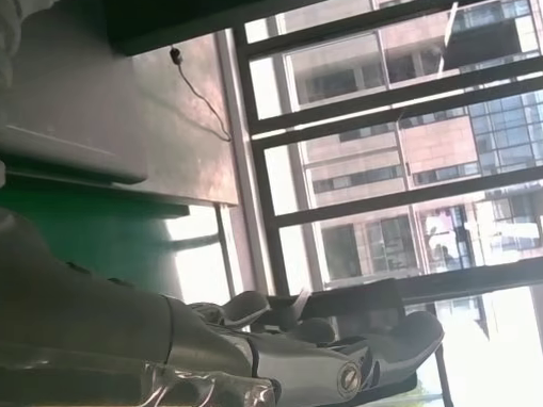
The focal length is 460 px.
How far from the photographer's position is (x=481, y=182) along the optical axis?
282.7 cm

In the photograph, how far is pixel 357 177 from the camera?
3.154 meters

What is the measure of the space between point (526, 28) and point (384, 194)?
4.562 feet

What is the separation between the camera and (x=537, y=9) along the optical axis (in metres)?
2.758

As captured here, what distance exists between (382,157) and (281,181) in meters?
0.753

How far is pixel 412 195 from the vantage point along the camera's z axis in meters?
2.997

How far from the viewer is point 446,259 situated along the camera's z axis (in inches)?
113.11

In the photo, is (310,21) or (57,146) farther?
(310,21)

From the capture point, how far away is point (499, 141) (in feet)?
9.186

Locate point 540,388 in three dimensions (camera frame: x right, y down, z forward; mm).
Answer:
(1634, 1128, 2605)

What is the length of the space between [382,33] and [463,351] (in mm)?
2200

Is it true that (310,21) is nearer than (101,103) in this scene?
No

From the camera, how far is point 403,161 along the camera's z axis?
303.5cm

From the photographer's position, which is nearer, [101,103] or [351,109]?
[101,103]

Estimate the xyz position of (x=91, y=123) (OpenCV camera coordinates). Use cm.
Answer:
(-17.0, -7.7, 45.8)

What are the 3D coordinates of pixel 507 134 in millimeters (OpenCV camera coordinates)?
(1501, -440, 2786)

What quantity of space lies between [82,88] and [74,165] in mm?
81

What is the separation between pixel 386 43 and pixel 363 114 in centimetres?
52.2

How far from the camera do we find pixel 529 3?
9.105ft

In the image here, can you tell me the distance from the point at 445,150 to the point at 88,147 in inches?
111.47

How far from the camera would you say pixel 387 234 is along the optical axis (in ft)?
9.972
